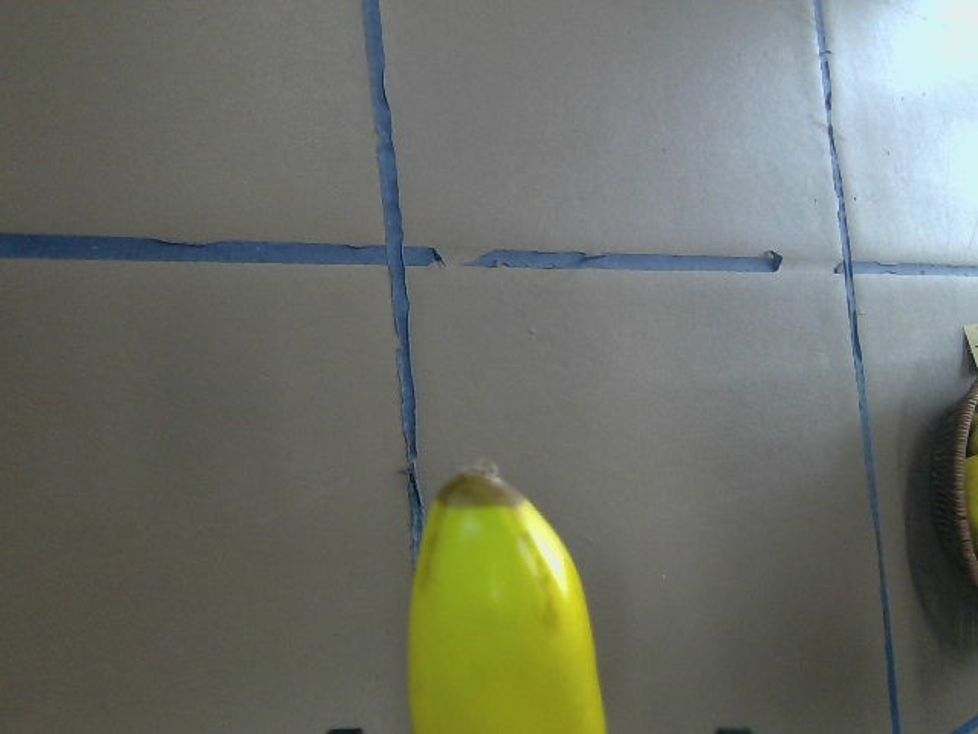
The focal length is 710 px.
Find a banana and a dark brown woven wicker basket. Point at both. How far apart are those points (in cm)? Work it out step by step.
Banana: at (500, 646), depth ≈ 12.8 cm
Dark brown woven wicker basket: at (949, 503), depth ≈ 57.1 cm
Offset in the image plane ≈ 37.3 cm
Depth offset = 57.1 - 12.8 = 44.3 cm
Distance = √(offset in the image plane² + depth offset²) = √(37.3² + 44.3²) = 57.9 cm
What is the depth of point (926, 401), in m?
0.61
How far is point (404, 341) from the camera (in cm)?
36.3
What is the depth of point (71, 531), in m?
0.28
